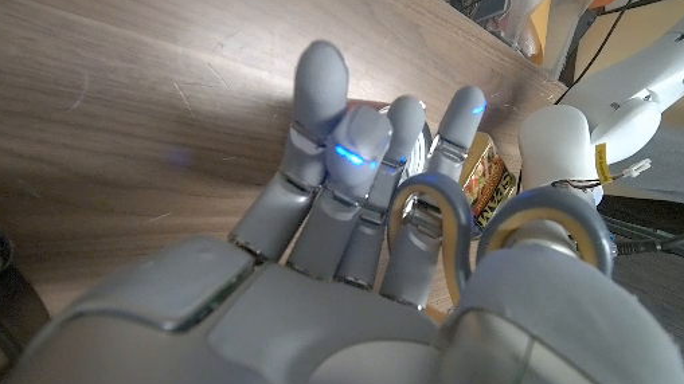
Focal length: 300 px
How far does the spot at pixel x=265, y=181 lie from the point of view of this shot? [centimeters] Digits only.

26.1

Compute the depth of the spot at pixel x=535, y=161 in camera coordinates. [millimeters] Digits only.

312

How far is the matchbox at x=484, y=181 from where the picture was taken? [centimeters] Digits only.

34.3

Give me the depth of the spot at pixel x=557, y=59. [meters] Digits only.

1.597

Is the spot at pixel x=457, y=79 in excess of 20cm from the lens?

yes

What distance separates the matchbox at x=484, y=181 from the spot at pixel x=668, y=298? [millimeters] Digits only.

1890

